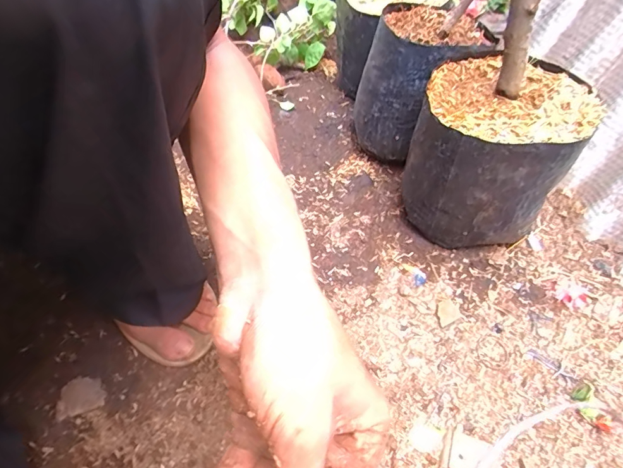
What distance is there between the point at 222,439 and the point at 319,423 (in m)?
0.249

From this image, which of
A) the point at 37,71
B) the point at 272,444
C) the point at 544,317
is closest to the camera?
the point at 37,71

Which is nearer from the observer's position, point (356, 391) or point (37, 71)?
point (37, 71)

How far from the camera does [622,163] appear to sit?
0.466 m

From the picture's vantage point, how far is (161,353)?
0.372 m

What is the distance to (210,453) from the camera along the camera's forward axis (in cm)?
34.4

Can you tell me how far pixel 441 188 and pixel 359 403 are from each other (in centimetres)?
30.1

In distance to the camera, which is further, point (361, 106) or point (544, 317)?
point (361, 106)

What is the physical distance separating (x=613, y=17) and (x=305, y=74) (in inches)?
17.22

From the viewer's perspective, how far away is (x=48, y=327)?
1.289ft

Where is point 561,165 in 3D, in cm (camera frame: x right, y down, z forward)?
(23.1, -6.3, 36.8)

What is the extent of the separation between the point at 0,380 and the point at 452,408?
1.372 ft

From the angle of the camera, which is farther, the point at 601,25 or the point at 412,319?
the point at 601,25

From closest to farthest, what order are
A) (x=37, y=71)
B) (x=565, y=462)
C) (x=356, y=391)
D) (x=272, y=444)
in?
(x=37, y=71), (x=272, y=444), (x=356, y=391), (x=565, y=462)

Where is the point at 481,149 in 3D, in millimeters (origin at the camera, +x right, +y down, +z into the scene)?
(153, -76, 359)

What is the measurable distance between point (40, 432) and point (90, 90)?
342 millimetres

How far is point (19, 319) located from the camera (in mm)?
395

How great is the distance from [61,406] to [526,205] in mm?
480

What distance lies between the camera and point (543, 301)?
0.444 metres

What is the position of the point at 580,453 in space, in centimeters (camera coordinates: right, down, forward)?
(24.2, 19.7, 35.8)

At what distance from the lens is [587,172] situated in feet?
1.613

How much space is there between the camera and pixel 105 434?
0.348m

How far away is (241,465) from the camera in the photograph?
0.563ft
